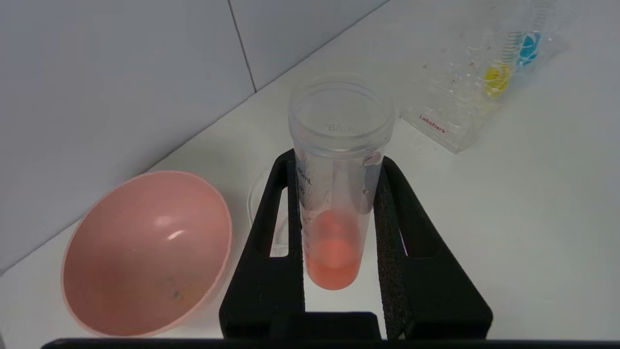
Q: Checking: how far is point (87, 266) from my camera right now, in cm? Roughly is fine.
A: Approximately 29 cm
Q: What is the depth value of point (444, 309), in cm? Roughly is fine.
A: Approximately 7 cm
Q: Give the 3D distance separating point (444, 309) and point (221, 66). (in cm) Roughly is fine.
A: Approximately 38 cm
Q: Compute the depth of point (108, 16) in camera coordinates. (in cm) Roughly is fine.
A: Approximately 26 cm
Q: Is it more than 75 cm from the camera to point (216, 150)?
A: No
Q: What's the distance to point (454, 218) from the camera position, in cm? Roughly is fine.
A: Approximately 34 cm
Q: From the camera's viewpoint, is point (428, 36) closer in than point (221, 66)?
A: No
